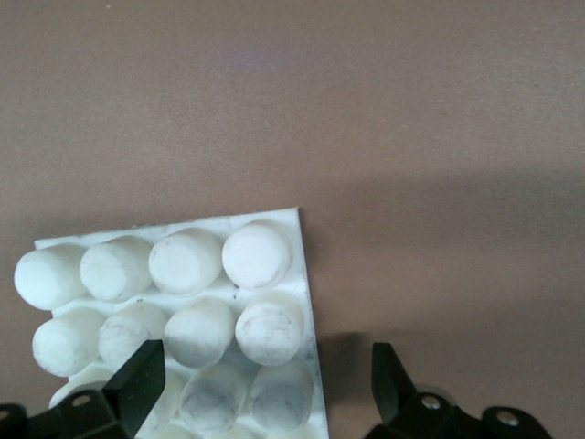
Depth estimate for point (49, 340), please. Tell me briefly.
Point (49, 340) appears at a camera distance of 15.3 cm.
Is point (384, 14) less than 30 cm from the camera? True or false?
true
Could you estimate how far point (260, 69) is from the camera? Tell me briefly.
The z-distance from the camera to point (260, 69) is 14.6 cm.
